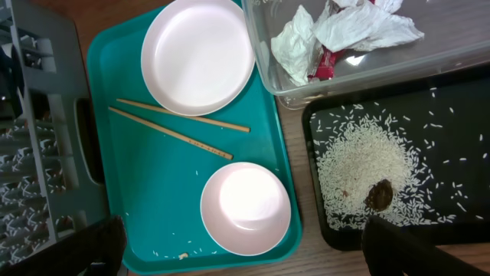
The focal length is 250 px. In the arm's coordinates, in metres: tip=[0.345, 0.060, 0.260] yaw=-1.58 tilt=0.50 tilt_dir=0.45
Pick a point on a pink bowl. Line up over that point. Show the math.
Pink bowl: at (246, 206)
Going straight down, the gripper lands at: (287, 166)
Offset right in the picture ≈ -0.058 m
Offset up in the picture ≈ -0.060 m
Picture right, in the arm's axes = (cos(yaw), sin(yaw)) = (cos(-1.58), sin(-1.58)) = (-0.009, -1.000)
Picture up, in the arm's axes = (-sin(yaw), cos(yaw)) = (1.000, -0.009)
Move = offset right · picture right + offset up · picture up = -0.058 · (-0.009, -1.000) + (-0.060) · (1.000, -0.009) = (-0.059, 0.059) m
New position = tip + move = (0.345, 0.060) + (-0.059, 0.059) = (0.286, 0.119) m
Length of the move = √((-0.059)² + 0.059²) = 0.083 m
Lined up before the move (within 0.02 m)? 0.083 ≥ 0.02, so no
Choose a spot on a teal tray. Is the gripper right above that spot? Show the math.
Teal tray: at (158, 169)
Going straight down, the gripper lands at: (287, 166)
Offset right in the picture ≈ -0.206 m
Offset up in the picture ≈ -0.012 m
Picture right, in the arm's axes = (cos(yaw), sin(yaw)) = (cos(-1.58), sin(-1.58)) = (-0.009, -1.000)
Picture up, in the arm's axes = (-sin(yaw), cos(yaw)) = (1.000, -0.009)
Move = offset right · picture right + offset up · picture up = -0.206 · (-0.009, -1.000) + (-0.012) · (1.000, -0.009) = (-0.010, 0.206) m
New position = tip + move = (0.345, 0.060) + (-0.010, 0.206) = (0.335, 0.266) m
Length of the move = √((-0.010)² + 0.206²) = 0.206 m
Lined up (within 0.02 m)? 0.206 ≥ 0.02, so no
